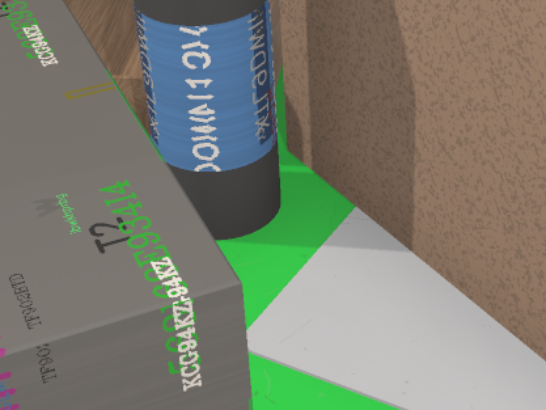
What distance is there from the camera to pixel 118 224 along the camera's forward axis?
0.286 m

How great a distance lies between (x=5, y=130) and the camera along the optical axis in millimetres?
322

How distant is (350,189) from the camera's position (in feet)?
1.952

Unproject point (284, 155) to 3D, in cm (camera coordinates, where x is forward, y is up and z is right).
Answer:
(63.8, 2.6, 0.6)

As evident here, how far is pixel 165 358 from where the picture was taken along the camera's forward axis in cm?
27.1

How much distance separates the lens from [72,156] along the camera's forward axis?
0.311 metres

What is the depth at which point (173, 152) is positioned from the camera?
22.01 inches

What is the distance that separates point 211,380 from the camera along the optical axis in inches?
11.05

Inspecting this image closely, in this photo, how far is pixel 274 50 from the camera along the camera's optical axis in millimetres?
683

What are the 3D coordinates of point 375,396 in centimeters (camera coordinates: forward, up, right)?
(49.1, -7.8, 4.2)

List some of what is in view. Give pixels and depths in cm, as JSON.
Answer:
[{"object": "box", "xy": [80, 316], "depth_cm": 26.1}]

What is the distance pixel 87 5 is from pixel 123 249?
52.8 centimetres
